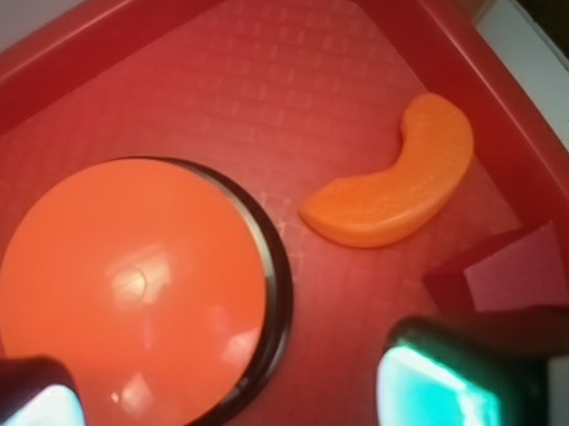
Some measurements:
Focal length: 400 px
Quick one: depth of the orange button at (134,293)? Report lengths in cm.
The orange button at (134,293) sits about 9.3 centimeters away.
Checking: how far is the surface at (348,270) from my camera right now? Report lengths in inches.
5.2 inches from the camera.
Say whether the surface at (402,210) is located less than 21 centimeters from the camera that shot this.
yes
